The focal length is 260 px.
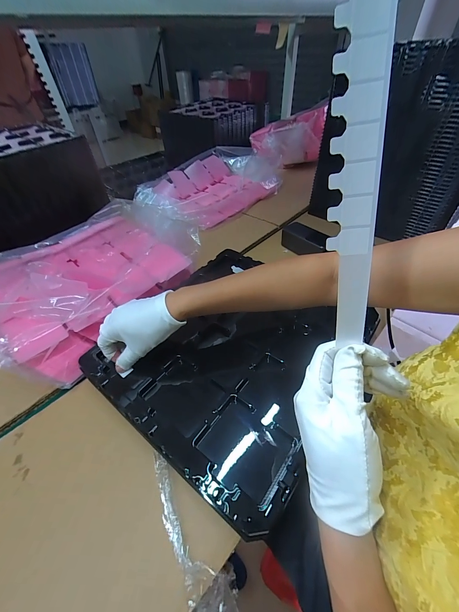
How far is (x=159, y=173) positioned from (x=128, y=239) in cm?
57.2

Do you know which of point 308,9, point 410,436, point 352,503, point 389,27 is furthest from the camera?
point 308,9

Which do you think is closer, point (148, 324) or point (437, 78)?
point (148, 324)

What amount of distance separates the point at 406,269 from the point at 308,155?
855 millimetres

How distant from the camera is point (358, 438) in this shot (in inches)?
7.07

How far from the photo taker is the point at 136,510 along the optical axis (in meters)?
0.488

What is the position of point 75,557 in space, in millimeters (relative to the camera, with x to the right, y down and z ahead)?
(-250, 409, 418)

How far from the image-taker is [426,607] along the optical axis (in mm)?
150

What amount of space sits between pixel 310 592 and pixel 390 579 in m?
0.283

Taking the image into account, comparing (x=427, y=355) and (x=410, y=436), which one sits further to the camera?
(x=427, y=355)

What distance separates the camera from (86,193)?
2.407 feet

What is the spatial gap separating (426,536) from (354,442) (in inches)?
3.04

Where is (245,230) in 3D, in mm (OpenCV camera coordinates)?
(48, -225, 761)

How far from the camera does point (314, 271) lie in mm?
345

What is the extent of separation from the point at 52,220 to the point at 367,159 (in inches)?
33.53

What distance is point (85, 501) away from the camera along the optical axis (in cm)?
47.8

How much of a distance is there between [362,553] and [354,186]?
0.845 feet

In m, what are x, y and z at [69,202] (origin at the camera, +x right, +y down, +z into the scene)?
(-0.447, -0.291, 0.720)

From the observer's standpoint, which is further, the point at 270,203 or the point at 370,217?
the point at 270,203

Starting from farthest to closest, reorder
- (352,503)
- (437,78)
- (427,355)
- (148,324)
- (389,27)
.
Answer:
(437,78)
(148,324)
(427,355)
(352,503)
(389,27)

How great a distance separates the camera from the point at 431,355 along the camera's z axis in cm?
24.2

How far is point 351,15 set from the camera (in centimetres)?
13.9

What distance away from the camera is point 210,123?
3.461 ft
